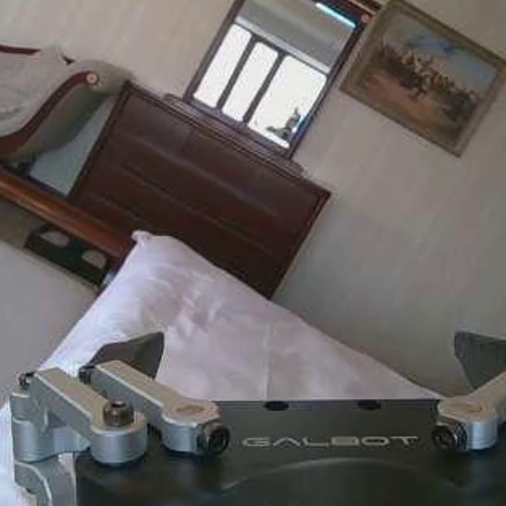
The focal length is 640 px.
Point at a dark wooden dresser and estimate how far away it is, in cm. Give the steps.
Position in the image: (164, 173)
Edge pixels: (99, 138), (301, 244)
Apparent size = √((301 − 99)² + (244 − 138)²) = 228 px
True size ≈ 114.2 cm
Depth = focal length × true size / apparent size = 640 × 114.2 / 228 = 320.6 cm
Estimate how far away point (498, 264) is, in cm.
381.7
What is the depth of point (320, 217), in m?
3.743
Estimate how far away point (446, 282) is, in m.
3.820
